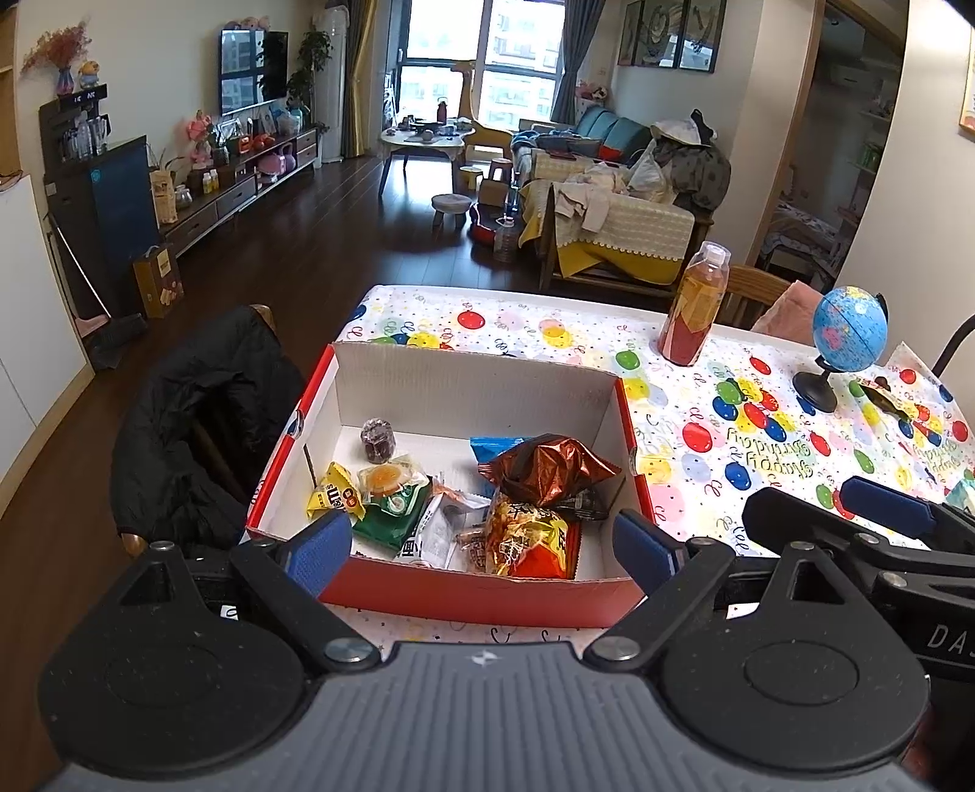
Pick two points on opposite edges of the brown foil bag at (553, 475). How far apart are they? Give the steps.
Real size ≈ 5.7 cm
Edges: (533, 437), (566, 499)
Size in pixels = sqrt((566 - 533)^2 + (499 - 437)^2) = 70 px
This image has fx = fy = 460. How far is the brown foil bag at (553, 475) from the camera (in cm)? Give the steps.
Depth = focal length * real size / size in pixels = 460 * 5.7 / 70 = 37.5 cm
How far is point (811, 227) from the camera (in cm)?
278.3
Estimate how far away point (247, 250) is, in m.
2.402
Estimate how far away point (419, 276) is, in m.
2.308
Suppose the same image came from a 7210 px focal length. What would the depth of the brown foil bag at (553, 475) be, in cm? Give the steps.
Depth = focal length * real size / size in pixels = 7210 * 5.7 / 70 = 587.1 cm
